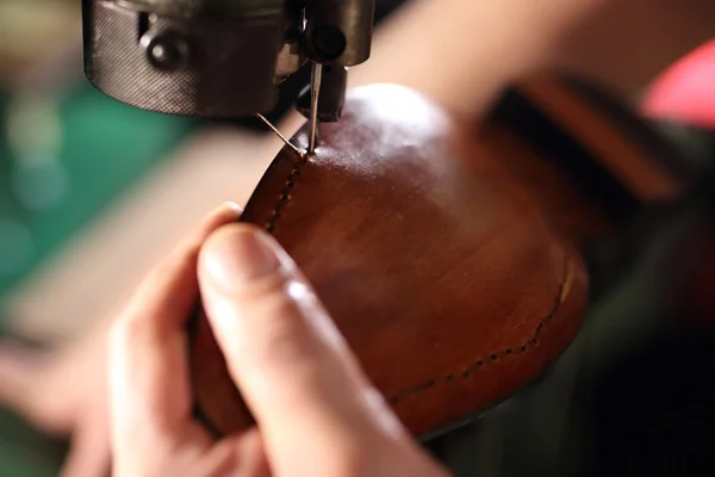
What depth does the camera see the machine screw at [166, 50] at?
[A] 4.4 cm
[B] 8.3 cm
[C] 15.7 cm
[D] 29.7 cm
D
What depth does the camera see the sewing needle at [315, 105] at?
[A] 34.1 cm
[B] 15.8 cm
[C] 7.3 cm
A
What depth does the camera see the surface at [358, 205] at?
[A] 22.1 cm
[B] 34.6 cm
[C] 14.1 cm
B
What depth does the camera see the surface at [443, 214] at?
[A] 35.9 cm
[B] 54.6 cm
A
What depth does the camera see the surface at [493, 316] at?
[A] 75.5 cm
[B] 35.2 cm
B
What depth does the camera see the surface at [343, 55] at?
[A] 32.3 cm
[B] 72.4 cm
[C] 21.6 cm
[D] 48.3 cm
A
